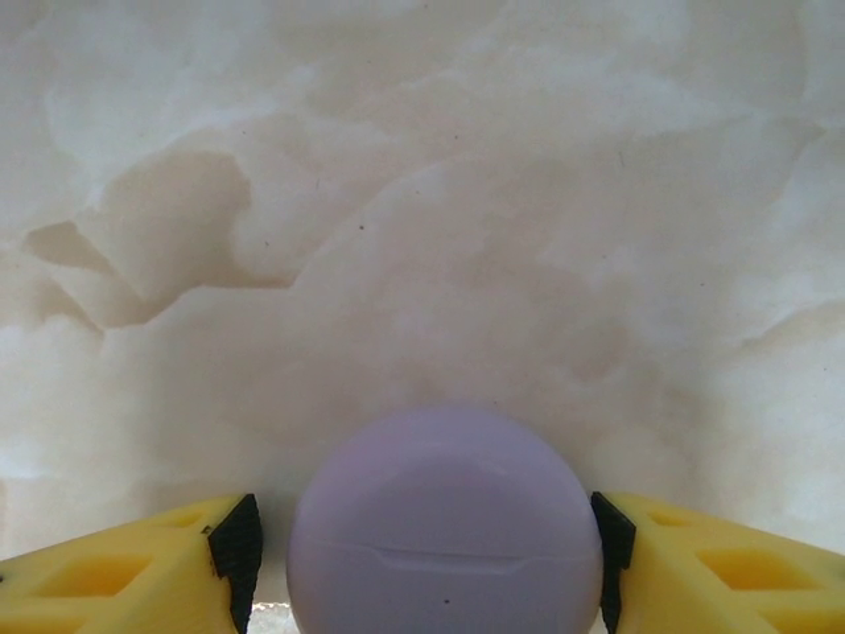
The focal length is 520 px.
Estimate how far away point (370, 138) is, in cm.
8.8
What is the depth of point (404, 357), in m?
0.09
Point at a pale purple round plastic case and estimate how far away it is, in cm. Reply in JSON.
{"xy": [444, 522], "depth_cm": 7.4}
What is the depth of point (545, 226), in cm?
8.9
